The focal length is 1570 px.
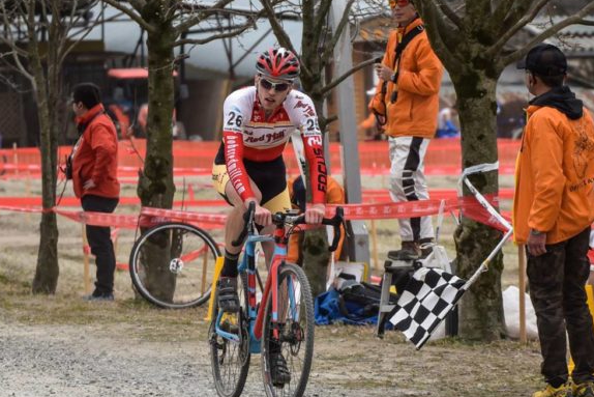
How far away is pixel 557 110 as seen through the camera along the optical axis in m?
8.98

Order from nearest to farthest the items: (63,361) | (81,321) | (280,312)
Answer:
(280,312) → (63,361) → (81,321)

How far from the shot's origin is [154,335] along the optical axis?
42.6 feet

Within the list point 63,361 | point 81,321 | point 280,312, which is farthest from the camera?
point 81,321

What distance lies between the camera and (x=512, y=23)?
12.2 metres

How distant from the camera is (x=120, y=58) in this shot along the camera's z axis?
42.6m

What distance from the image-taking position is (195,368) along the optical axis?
1096cm

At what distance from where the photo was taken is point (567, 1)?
170 ft

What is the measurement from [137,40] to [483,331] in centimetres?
3001

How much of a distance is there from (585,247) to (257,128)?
2.15 metres

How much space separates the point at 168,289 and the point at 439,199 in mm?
4128

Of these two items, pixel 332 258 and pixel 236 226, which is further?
pixel 332 258

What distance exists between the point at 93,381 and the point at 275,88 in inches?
91.7

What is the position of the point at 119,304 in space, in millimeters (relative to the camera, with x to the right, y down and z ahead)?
(-1735, 1031, 15572)

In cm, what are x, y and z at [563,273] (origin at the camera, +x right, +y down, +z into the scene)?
(155, 43, 911)

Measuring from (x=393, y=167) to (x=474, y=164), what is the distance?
1268 millimetres

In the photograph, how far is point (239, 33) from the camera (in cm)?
1567

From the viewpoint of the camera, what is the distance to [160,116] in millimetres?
15687

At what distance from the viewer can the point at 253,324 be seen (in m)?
9.02

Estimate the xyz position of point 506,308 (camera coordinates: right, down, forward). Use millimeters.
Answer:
(1728, 905, 12957)

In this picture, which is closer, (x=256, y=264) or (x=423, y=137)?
(x=256, y=264)

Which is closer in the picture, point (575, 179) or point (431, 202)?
point (575, 179)

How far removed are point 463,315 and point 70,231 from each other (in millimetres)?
15267
